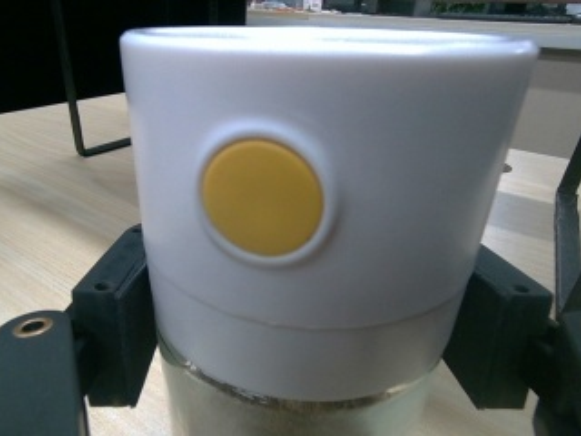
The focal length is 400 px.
camera to the round yellow button at (260, 197) distance pls
(in mm) Tell me briefly.
Approximately 53 mm.
is the spot at pixel (91, 193) more distant from the lens than the spot at pixel (545, 182)
nope
From this vantage point, how far off is the spot at pixel (540, 249) in mm? Tell me briefly.
About 343 mm from the camera.
